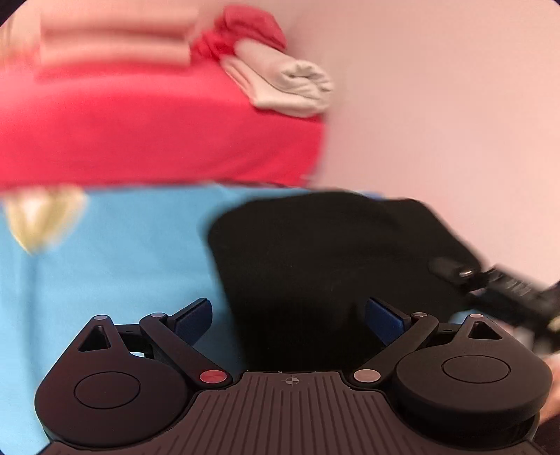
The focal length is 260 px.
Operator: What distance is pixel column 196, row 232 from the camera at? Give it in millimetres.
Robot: 256 mm
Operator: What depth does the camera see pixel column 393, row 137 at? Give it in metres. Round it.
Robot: 0.70 m
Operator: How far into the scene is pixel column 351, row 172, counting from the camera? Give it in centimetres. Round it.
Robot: 84 cm
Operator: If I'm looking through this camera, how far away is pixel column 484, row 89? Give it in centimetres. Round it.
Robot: 46 cm
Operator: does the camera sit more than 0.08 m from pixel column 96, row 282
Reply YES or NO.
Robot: YES
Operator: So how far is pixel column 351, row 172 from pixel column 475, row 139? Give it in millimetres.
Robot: 428 mm
